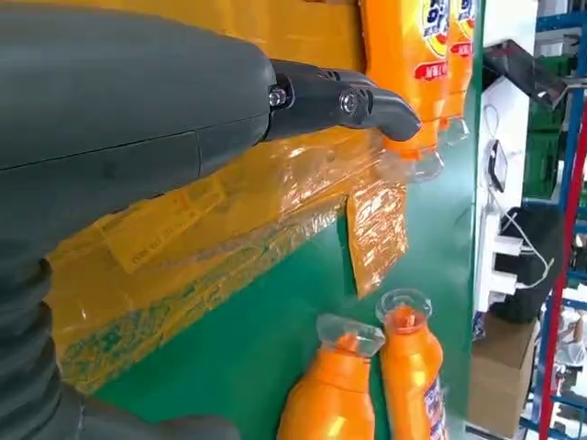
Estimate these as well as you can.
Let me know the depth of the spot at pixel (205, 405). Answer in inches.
11.0 in
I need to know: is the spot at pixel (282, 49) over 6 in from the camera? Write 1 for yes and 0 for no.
1
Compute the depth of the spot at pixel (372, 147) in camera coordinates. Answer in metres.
0.408 m
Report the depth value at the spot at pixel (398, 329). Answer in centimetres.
45.2 cm
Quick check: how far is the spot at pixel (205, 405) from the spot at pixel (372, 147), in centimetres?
28.3 cm
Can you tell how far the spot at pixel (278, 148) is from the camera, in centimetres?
29.5 cm
